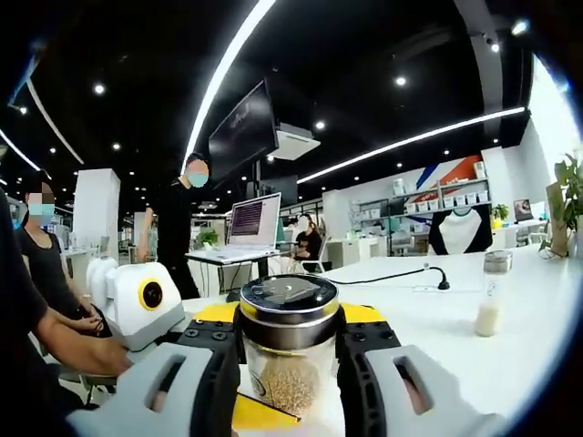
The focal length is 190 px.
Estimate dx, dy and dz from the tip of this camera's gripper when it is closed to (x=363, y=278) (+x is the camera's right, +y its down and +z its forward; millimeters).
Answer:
(259, 165, 525)

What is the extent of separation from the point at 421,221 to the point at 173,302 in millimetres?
5231

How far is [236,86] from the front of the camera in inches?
86.61

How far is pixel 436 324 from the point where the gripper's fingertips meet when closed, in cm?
28.9

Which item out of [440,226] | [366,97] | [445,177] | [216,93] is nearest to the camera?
[440,226]

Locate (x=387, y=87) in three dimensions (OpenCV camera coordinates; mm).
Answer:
(1459, -1956, 2107)

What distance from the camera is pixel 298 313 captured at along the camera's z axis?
7.8 centimetres

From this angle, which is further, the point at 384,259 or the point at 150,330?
the point at 384,259

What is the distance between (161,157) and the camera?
3.644m

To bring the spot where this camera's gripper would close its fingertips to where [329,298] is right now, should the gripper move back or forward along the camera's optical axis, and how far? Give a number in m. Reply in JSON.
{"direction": "back", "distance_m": 0.037}

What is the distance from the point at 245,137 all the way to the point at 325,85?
7.432ft

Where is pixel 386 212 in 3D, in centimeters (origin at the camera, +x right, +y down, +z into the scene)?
(193.1, -12.2, 350.5)

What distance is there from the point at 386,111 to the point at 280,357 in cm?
368.6

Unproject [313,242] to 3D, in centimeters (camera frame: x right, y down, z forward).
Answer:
(32.7, 32.7, 260.7)

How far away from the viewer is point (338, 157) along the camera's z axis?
4.574 m

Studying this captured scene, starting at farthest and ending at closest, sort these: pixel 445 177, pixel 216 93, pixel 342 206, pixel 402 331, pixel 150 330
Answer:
pixel 342 206, pixel 445 177, pixel 216 93, pixel 402 331, pixel 150 330

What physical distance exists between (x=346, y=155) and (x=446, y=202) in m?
2.781

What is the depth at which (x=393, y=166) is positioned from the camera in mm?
4739

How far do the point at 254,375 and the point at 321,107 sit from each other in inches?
132.20

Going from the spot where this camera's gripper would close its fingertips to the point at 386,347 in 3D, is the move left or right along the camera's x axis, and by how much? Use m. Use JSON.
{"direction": "right", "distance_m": 0.026}

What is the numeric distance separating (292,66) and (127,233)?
638.9 cm

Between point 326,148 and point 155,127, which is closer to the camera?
point 155,127

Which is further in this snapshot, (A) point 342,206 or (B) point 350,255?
(A) point 342,206

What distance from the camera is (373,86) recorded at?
2153 millimetres

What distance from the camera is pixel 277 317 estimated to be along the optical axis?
7.8 centimetres

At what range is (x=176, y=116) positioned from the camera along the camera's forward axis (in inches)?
98.11

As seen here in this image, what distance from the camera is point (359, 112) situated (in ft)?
9.282
